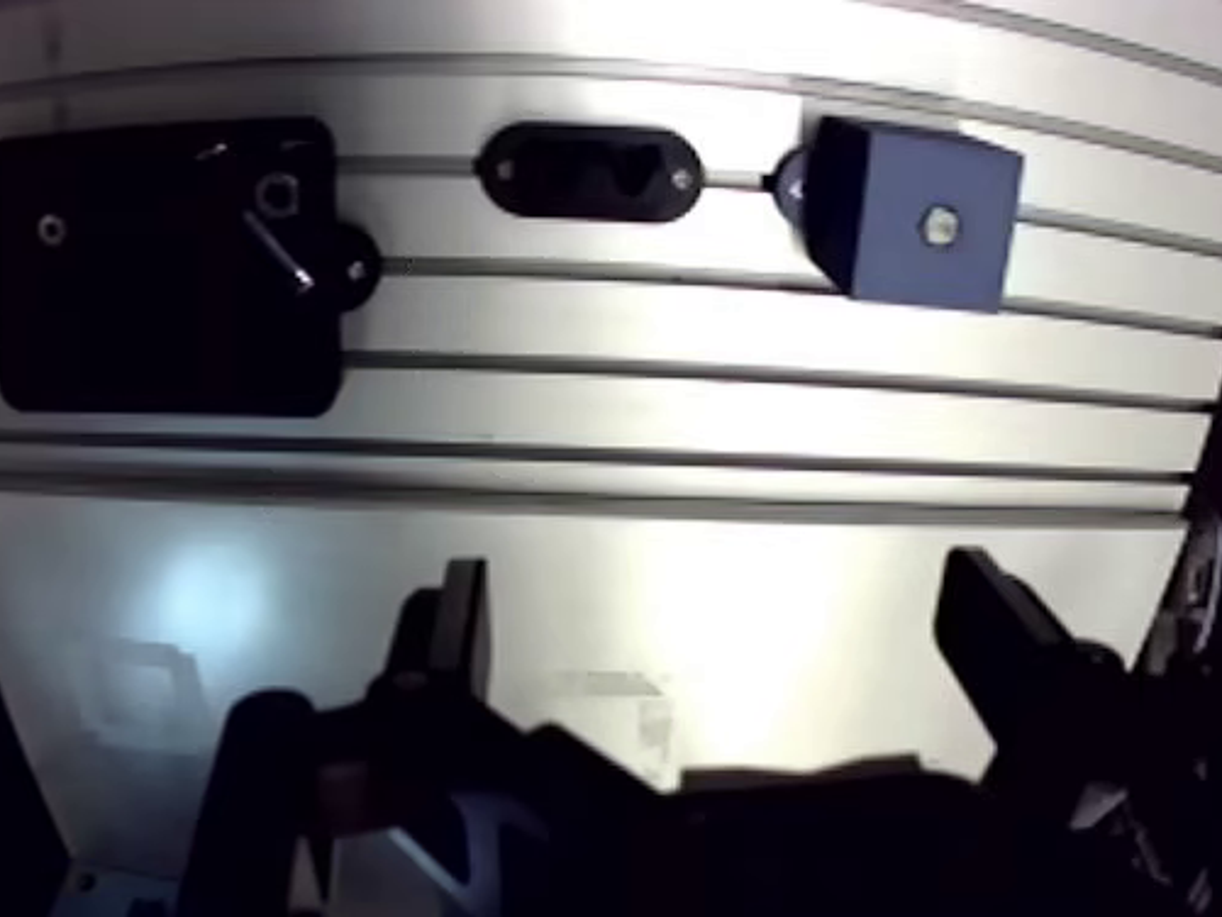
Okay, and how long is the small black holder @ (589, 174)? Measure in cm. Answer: 10.6 cm
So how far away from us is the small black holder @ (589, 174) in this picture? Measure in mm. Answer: 415 mm
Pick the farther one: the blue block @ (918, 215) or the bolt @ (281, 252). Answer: the bolt
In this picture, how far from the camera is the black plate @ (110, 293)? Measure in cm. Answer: 43.8 cm
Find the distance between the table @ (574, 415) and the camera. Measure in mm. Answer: 483 mm
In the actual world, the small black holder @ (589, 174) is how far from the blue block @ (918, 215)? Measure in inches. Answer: 5.9 in
